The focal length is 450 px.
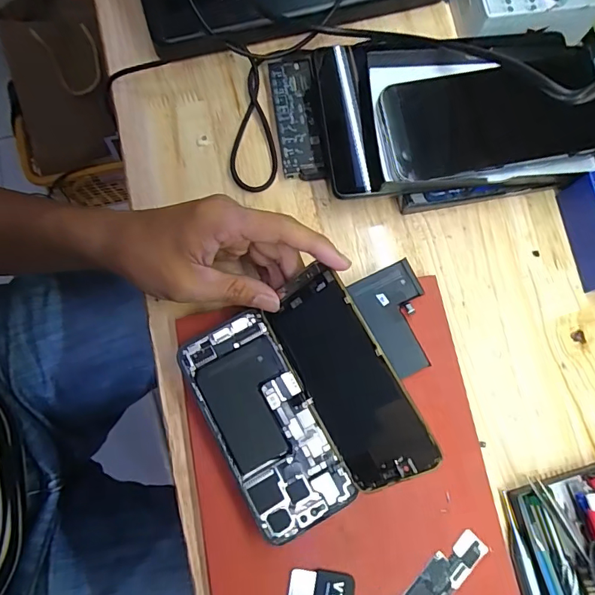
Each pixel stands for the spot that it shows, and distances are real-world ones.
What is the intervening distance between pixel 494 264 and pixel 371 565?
0.763 ft

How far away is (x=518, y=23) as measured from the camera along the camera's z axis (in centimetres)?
35.4

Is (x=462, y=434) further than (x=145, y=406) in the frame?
No

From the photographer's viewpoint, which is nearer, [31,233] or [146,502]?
[31,233]

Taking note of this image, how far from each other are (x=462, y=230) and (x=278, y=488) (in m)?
0.234

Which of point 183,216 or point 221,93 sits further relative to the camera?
point 221,93

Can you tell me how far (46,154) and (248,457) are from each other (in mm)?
1047

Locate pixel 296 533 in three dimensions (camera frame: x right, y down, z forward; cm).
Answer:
(-0.1, 15.0, 28.5)

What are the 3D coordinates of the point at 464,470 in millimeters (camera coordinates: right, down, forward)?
(115, 119, 308)

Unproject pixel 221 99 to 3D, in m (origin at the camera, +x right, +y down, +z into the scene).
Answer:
(-0.063, -0.164, 0.371)

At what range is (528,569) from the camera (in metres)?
0.292

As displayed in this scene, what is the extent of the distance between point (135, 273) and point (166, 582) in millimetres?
292

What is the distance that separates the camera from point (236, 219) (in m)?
0.267

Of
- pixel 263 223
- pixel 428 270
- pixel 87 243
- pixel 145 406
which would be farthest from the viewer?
pixel 145 406

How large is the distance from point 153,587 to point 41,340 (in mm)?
253

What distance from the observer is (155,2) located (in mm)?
375

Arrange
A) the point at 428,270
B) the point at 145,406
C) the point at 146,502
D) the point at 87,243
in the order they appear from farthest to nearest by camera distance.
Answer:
1. the point at 145,406
2. the point at 146,502
3. the point at 428,270
4. the point at 87,243

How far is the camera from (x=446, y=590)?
11.48 inches

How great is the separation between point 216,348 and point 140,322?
6.30 inches

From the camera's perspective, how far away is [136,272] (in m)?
0.284

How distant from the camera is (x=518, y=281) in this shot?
34.6 cm

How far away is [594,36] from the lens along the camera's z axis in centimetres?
38.2

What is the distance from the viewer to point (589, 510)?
0.289 metres
